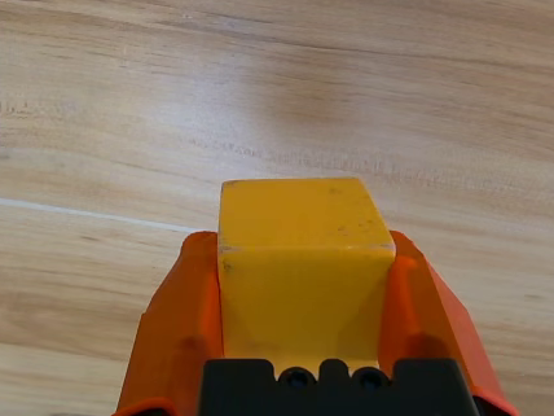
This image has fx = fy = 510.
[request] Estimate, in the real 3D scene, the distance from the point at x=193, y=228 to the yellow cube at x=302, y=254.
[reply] About 14.6 cm.
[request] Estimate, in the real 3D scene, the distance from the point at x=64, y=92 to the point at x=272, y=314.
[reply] About 16.5 cm.
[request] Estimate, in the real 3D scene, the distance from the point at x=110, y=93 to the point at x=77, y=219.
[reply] About 6.8 cm.
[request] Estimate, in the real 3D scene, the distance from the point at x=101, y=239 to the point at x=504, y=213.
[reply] About 20.5 cm.
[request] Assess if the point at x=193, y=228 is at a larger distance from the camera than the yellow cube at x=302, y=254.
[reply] yes
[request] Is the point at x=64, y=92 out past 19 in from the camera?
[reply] no
